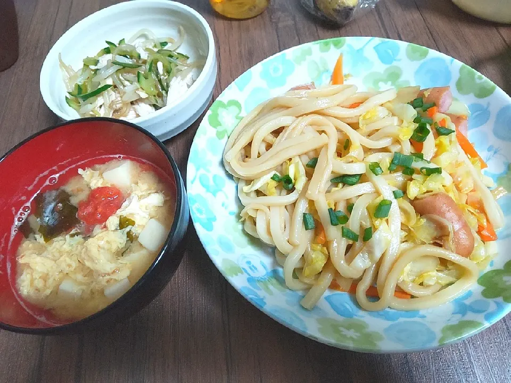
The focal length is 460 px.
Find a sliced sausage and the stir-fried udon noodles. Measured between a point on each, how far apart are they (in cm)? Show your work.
Sliced sausage: at (451, 216), depth ≈ 27.5 cm
Stir-fried udon noodles: at (367, 193), depth ≈ 29.2 cm
Difference across the image ≈ 4.8 cm
Depth difference = 29.2 - 27.5 = 1.7 cm
Straight-line distance = √(difference across the image² + depth difference²) = √(4.8² + 1.7²) = 5.1 cm
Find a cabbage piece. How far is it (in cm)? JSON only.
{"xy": [373, 248], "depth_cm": 27.8}
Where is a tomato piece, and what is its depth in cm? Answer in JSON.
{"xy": [100, 205], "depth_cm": 29.9}
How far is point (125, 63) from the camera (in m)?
0.375
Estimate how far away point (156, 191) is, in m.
0.301
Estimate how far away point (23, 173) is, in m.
0.301
